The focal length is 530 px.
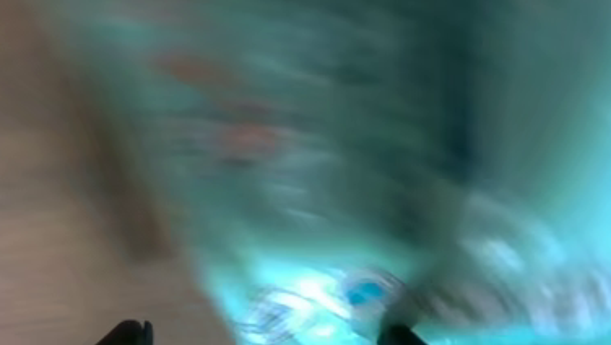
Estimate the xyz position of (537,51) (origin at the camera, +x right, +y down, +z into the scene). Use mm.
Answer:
(34, -18, 80)

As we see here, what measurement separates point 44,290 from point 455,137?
0.091 meters

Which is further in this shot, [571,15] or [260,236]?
[260,236]

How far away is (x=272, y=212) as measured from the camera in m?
0.099

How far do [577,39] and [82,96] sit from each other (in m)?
0.078

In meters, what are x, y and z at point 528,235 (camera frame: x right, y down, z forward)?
(0.040, 0.011, 0.099)

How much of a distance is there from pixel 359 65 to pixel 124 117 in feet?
0.133

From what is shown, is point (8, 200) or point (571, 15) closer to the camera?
point (571, 15)

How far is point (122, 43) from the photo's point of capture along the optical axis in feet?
0.264

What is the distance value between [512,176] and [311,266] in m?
0.041

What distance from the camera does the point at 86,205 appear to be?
9.9 centimetres

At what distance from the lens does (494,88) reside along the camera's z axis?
0.084 metres

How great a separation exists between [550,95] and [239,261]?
6.3 cm

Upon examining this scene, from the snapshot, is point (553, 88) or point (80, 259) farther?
point (80, 259)

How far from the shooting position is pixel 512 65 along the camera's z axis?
0.081 meters

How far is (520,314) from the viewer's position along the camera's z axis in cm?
11.0

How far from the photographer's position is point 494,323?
0.367ft

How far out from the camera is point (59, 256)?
0.349ft

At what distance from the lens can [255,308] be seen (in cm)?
11.3

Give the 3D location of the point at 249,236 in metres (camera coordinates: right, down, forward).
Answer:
(-0.011, 0.012, 0.102)

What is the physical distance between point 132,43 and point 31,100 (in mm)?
22
